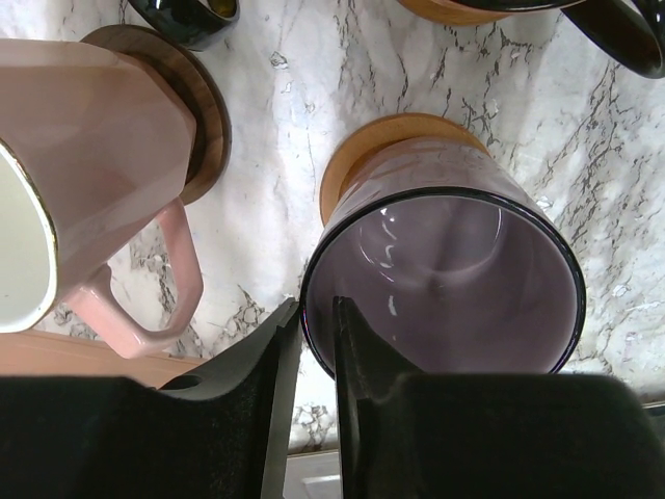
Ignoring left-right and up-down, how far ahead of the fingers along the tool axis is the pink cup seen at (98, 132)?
Approx. 27 mm
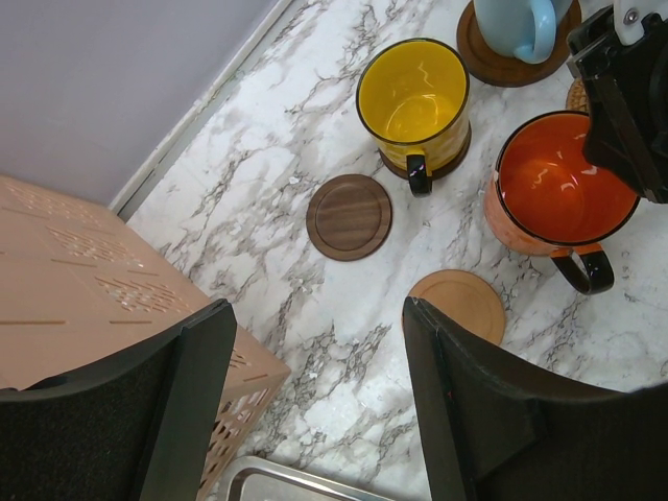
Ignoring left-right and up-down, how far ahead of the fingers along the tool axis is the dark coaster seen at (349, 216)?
Approx. 213 mm
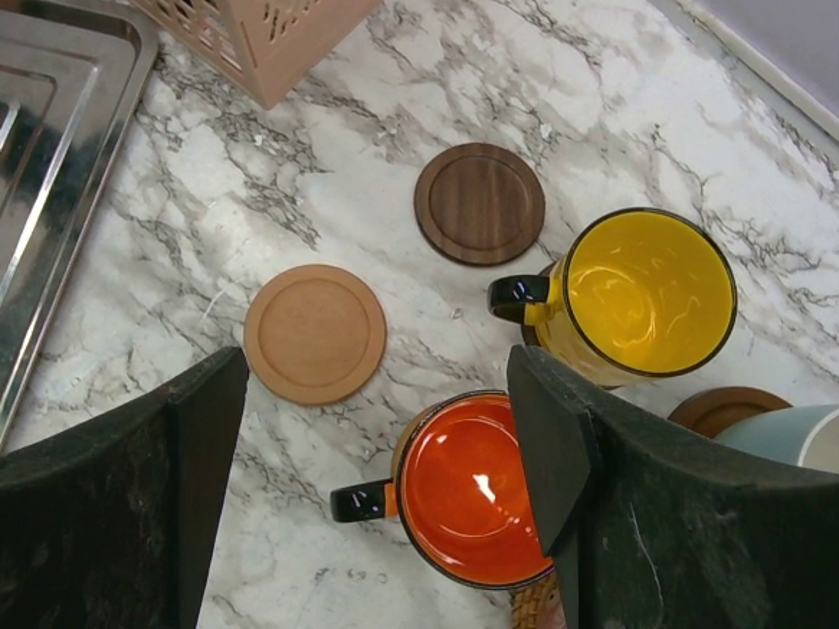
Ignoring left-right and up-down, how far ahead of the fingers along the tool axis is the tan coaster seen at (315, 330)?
Approx. 128 mm
